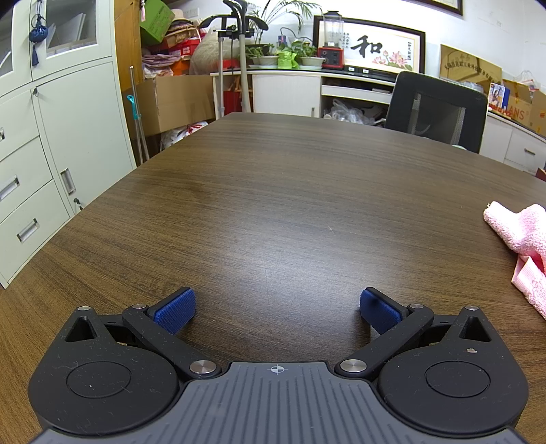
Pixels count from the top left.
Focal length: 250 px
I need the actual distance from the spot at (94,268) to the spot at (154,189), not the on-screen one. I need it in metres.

Roughly 0.120 metres

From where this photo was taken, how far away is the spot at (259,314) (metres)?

Roughly 0.141 metres

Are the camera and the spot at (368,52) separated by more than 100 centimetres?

Yes

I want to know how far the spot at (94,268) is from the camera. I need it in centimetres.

Roughly 16.2 centimetres

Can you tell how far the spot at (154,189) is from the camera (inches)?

Roughly 10.0 inches

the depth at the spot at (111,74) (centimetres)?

Roughly 70.5 centimetres

